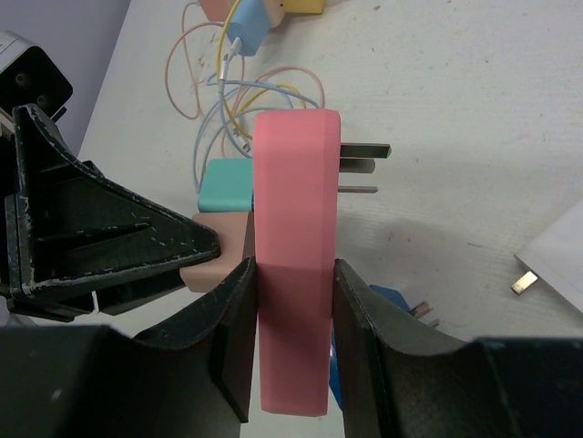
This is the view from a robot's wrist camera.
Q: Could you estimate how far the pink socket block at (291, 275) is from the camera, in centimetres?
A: 13.3
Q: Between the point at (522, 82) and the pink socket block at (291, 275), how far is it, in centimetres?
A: 24.4
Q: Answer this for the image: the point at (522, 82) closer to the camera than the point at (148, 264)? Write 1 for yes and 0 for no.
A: 0
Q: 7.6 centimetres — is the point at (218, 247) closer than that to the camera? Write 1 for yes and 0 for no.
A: 0
